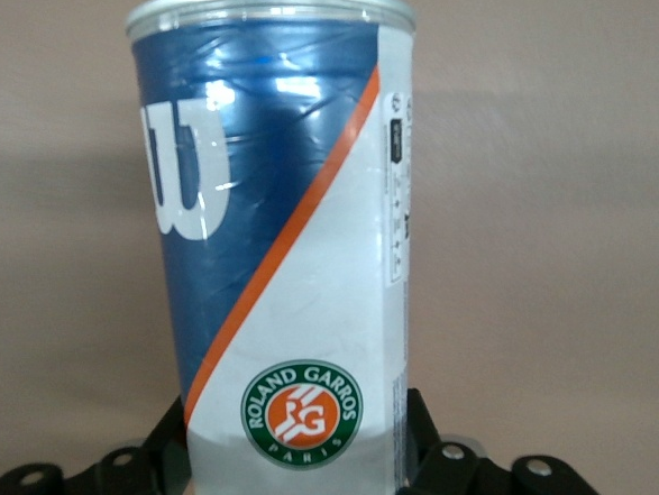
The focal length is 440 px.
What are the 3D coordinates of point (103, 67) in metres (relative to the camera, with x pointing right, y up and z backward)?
(-0.108, 0.086, -0.206)

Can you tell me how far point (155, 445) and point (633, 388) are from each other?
274mm

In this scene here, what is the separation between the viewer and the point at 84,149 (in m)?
0.215

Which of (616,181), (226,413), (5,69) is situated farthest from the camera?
(616,181)

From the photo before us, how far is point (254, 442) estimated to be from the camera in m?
0.115

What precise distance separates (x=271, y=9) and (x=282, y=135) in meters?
0.026

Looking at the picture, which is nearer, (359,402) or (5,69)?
(359,402)

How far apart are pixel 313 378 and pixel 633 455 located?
0.271 m

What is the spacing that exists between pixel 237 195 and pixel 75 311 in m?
0.183

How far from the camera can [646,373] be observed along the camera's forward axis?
0.259 metres

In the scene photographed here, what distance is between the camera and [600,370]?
10.13 inches

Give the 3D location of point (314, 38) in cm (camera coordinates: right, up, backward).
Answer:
(-0.3, 4.5, -9.2)

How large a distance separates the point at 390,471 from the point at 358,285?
0.061 m

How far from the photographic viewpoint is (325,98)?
0.096 metres

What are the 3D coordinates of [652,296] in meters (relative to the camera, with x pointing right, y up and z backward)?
(0.186, -0.028, -0.248)

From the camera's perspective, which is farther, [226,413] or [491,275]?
[491,275]

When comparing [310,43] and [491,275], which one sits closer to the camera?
[310,43]

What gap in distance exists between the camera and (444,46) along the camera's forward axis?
212 mm

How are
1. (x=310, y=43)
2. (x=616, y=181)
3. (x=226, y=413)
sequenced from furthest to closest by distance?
(x=616, y=181)
(x=226, y=413)
(x=310, y=43)

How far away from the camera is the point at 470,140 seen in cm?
22.3

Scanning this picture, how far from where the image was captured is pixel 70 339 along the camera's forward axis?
0.237 m

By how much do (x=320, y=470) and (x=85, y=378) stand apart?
184mm

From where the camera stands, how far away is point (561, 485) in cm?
9.6
